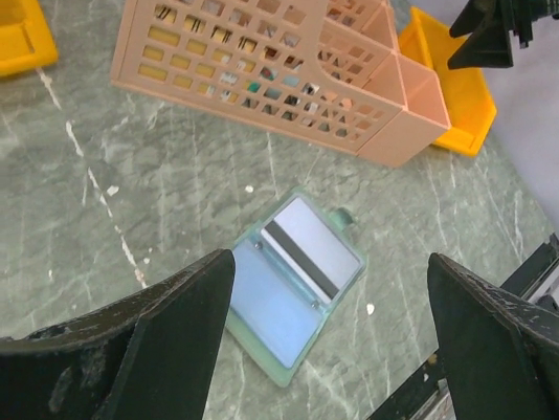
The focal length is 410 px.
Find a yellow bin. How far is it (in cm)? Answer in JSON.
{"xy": [420, 40], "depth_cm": 51.1}
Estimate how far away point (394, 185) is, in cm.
48.6
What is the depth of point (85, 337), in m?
0.072
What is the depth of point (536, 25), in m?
0.636
